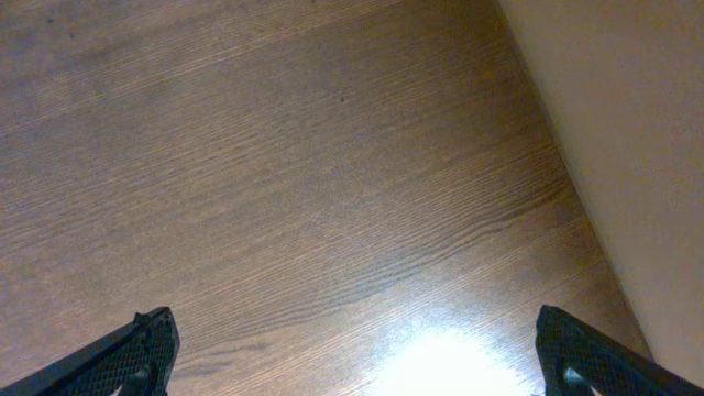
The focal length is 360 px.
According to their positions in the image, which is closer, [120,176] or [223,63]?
[120,176]

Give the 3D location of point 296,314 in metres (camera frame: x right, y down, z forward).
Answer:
(-0.050, 0.113, 0.343)

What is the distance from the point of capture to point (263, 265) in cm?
34.3

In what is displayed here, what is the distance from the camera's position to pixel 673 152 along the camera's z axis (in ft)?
0.924

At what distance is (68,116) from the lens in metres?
0.330

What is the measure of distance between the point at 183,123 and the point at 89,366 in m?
0.318

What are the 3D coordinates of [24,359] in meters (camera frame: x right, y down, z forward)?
(-0.280, 0.140, 0.306)

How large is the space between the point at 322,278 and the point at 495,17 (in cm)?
35.1

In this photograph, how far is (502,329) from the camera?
37.2cm

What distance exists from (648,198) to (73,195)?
1.718 ft

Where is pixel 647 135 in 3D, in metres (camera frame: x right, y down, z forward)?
(0.251, -0.051, 0.298)

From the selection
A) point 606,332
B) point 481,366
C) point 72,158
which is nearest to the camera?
point 72,158

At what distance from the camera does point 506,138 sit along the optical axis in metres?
0.394

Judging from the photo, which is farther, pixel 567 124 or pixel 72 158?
pixel 567 124

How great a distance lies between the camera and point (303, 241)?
35.1cm

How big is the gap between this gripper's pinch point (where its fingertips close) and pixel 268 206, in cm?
26.7

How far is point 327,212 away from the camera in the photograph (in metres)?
0.357

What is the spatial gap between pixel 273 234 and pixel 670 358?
42.8 cm

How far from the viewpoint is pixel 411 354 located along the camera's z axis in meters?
0.356

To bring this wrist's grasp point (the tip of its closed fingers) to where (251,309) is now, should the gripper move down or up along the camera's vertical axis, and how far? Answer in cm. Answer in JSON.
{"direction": "down", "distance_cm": 7.2}

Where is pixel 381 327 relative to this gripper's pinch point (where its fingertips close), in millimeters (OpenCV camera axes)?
(32, 95, 259)

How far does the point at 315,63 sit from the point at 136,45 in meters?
0.174

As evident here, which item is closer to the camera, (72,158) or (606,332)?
(72,158)

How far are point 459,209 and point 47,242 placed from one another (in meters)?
0.393

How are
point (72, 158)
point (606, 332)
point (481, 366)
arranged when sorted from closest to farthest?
point (72, 158), point (481, 366), point (606, 332)

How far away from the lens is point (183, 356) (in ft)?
1.065

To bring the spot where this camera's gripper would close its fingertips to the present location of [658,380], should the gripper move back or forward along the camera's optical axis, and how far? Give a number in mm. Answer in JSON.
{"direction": "back", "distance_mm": 35}
